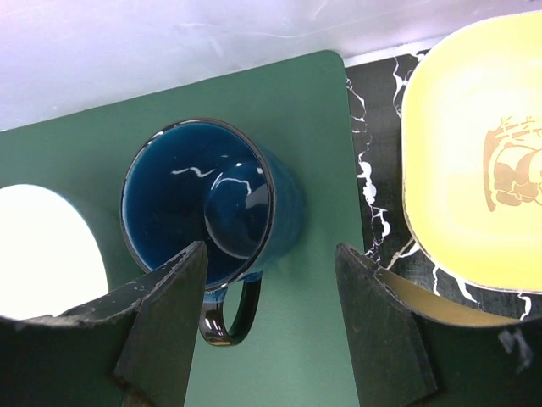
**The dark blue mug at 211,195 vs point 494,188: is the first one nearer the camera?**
No.

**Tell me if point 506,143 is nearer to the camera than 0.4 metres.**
Yes.

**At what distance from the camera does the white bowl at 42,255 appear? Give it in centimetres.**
26.1 centimetres.

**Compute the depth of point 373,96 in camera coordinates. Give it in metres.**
0.227 metres.

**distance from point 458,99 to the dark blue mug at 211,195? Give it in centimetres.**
17.3 centimetres.

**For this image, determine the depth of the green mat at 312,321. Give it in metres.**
0.228 metres.

